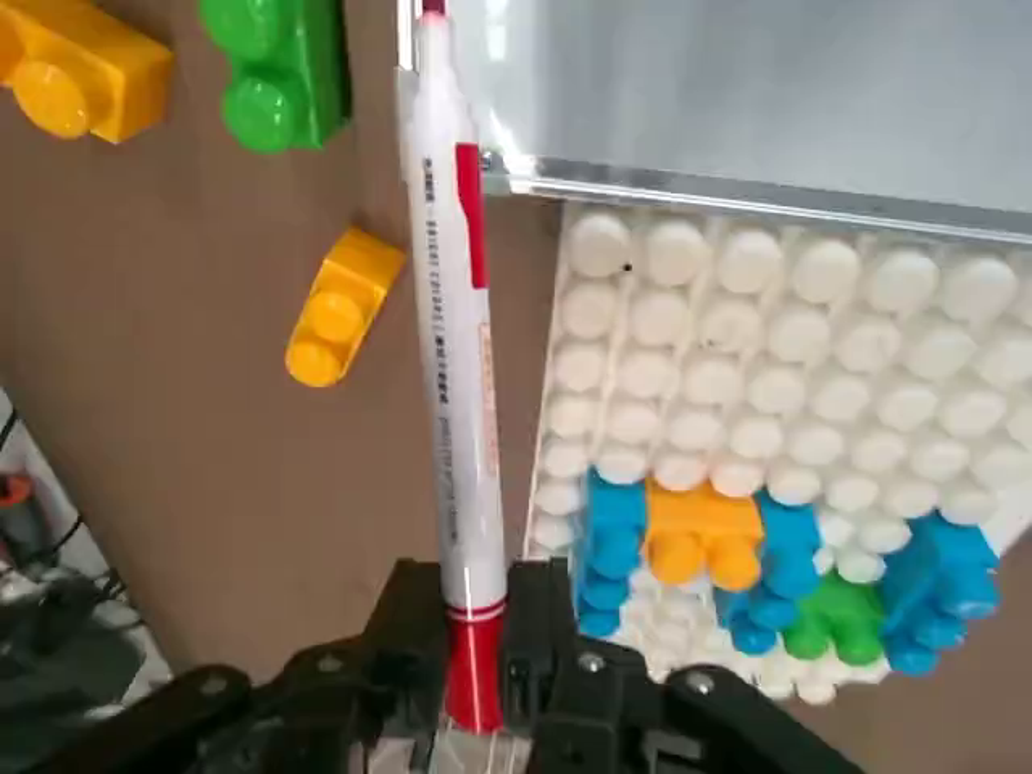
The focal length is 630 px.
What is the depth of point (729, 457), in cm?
33.1
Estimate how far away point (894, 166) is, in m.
0.236
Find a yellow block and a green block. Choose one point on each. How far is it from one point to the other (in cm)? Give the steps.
Yellow block: at (360, 270), depth ~ 28.4 cm
Green block: at (287, 95), depth ~ 21.9 cm
Offset in the image plane ~ 5.0 cm
Depth offset = 28.4 - 21.9 = 6.5 cm
Straight-line distance = sqrt(offset in the image plane**2 + depth offset**2) = sqrt(5.0**2 + 6.5**2) = 8.2 cm
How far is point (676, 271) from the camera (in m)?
0.260
